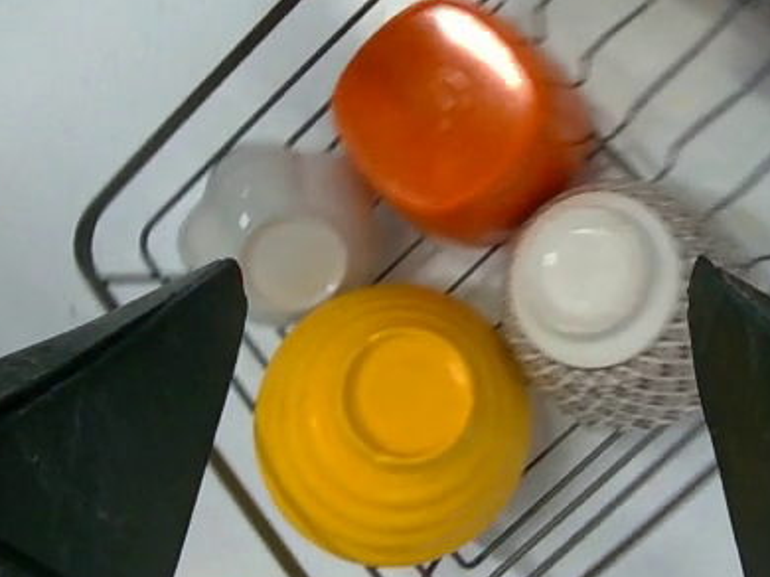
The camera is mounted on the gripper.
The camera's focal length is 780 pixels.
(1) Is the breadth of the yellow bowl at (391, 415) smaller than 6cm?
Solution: No
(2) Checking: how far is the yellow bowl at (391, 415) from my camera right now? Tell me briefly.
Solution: 31.2cm or so.
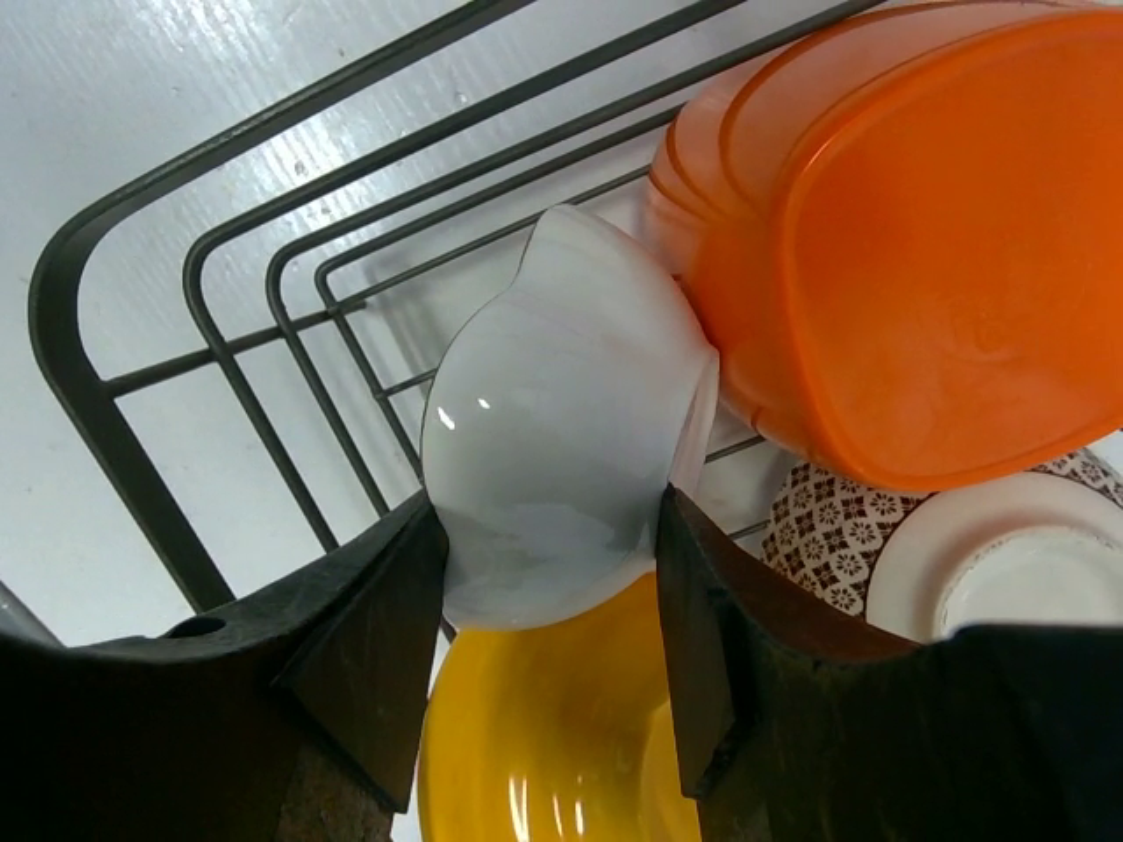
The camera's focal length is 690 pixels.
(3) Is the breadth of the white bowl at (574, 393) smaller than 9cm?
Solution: Yes
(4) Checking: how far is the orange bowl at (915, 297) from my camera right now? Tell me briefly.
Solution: 12.7cm or so.
